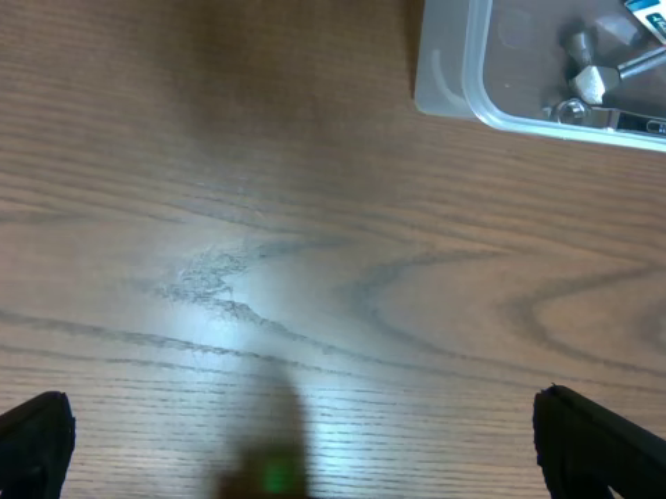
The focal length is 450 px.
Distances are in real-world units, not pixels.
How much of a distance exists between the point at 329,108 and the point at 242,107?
0.048 metres

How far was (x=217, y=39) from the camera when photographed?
0.234 meters

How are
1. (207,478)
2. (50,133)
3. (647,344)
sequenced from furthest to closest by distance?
(647,344) → (207,478) → (50,133)

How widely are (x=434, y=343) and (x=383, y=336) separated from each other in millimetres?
35

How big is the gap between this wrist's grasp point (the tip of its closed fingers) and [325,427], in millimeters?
217

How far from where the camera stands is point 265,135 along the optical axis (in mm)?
249

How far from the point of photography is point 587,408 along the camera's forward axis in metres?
0.081

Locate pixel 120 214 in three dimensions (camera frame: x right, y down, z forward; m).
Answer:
(-0.118, -0.020, 0.245)

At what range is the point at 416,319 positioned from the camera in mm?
288

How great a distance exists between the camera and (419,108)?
0.259 metres

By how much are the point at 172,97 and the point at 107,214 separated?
7.3cm

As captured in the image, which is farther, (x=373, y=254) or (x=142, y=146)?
(x=373, y=254)

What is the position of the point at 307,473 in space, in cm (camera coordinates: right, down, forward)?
(-1.8, 15.0, 30.1)

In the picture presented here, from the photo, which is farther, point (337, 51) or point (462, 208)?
point (462, 208)

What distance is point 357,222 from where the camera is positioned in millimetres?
268

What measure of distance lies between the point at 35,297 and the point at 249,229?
0.127m

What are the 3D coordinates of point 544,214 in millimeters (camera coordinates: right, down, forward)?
(132, -22, 286)

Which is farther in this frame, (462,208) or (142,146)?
(462,208)

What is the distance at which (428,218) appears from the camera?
0.274m

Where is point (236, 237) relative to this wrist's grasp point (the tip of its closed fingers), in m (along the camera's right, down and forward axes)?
(-0.052, -0.041, 0.164)

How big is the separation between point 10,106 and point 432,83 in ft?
0.737

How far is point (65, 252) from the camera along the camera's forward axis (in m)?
0.245

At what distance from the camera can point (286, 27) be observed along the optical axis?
9.35 inches

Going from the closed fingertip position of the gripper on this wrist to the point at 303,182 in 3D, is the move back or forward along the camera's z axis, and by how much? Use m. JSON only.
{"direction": "forward", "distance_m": 0.163}

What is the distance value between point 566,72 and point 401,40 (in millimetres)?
101

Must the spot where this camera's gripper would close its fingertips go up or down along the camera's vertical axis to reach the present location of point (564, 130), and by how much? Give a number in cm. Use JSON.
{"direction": "up", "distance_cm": 7.9}

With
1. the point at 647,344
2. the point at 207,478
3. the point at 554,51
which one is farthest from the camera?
the point at 647,344
